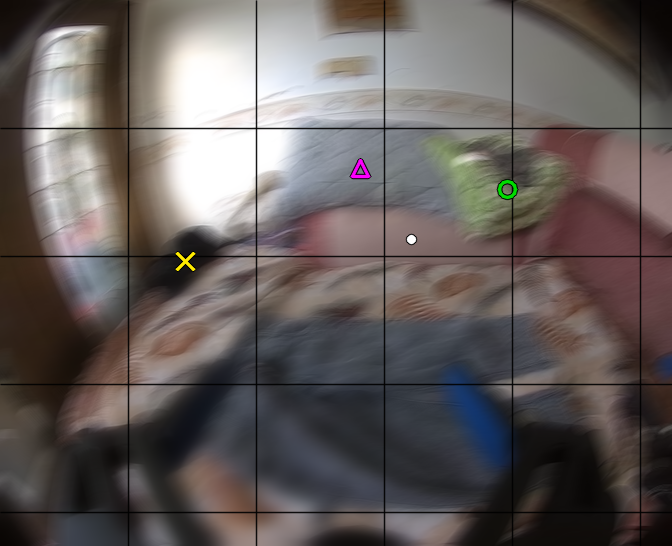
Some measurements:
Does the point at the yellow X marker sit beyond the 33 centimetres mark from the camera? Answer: yes
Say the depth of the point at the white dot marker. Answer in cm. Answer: 76.2 centimetres
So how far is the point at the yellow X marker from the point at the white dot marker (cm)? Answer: 74.3 centimetres
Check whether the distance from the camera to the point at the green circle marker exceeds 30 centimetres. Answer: yes
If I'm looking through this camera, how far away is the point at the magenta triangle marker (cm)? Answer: 71.9 centimetres
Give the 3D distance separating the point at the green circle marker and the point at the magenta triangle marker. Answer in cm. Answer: 44.9 centimetres
